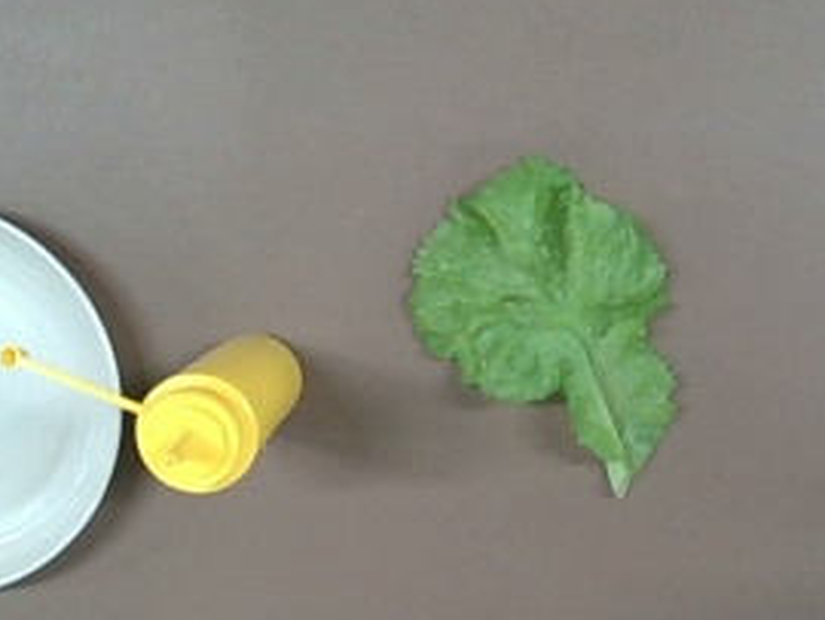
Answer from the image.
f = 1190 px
The lettuce leaf at (x=536, y=282) width? [centimetres]
14.1 cm
